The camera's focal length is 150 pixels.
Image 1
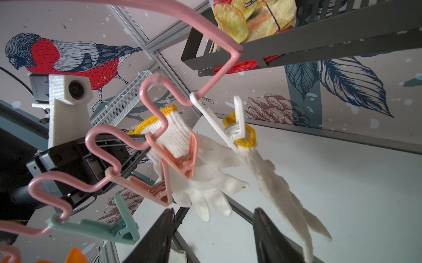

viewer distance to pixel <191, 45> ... 37.3 cm.
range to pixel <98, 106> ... 61.4 cm.
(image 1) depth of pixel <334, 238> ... 31.6 cm.
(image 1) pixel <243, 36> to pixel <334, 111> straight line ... 37.2 cm.
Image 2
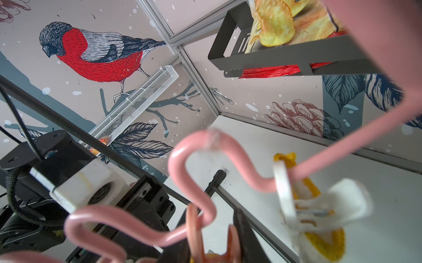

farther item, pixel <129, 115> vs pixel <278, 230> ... Pixel <129, 115>.
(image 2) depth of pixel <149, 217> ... 15.5 cm.
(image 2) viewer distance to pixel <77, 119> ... 55.8 cm.
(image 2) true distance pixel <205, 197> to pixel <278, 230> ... 41.4 cm.
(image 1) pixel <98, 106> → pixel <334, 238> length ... 84.8 cm.
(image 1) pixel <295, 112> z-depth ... 51.3 cm.
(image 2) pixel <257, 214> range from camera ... 43.4 cm.
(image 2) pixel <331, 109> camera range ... 42.2 cm.
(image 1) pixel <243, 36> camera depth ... 23.6 cm.
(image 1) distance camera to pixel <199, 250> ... 44.9 cm.
